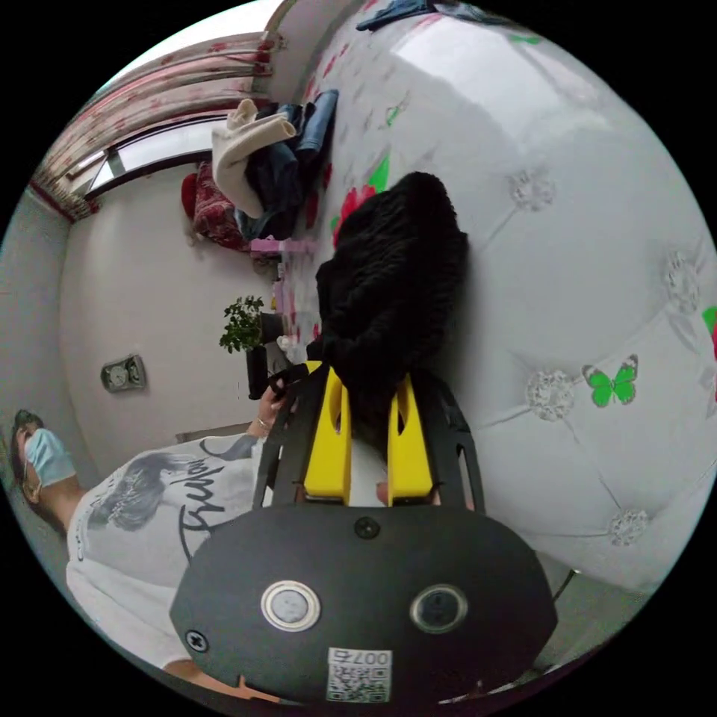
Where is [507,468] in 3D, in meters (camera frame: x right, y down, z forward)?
(0.114, 0.079, 0.129)

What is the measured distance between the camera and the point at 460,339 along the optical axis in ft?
0.525

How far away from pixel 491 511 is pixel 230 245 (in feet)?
6.443

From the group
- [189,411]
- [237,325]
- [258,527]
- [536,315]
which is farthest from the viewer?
[189,411]

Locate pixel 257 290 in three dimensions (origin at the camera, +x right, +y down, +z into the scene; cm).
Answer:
(-87.3, -64.2, 158.0)

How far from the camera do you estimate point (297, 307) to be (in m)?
0.835

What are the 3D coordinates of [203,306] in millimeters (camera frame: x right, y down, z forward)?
(-1310, -504, 1419)

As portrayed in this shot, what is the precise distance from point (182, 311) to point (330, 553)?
2.032 metres

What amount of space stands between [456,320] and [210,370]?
203.9 centimetres

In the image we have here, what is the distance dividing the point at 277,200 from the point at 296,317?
49.0cm

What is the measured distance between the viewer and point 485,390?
0.473 feet

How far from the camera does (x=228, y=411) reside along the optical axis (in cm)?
179.3

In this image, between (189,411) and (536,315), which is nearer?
(536,315)

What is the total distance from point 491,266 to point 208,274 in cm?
194.2

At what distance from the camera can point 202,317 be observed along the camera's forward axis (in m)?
1.441

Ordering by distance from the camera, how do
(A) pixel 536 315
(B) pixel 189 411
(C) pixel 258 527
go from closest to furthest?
1. (C) pixel 258 527
2. (A) pixel 536 315
3. (B) pixel 189 411

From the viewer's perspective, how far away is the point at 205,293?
1.387 m

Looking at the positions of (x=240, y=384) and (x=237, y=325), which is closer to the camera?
(x=237, y=325)

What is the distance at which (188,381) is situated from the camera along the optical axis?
1.527 m

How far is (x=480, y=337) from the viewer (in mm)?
143

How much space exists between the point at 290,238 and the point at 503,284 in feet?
3.434

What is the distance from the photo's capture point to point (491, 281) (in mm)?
124

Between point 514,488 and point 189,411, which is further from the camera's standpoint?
point 189,411
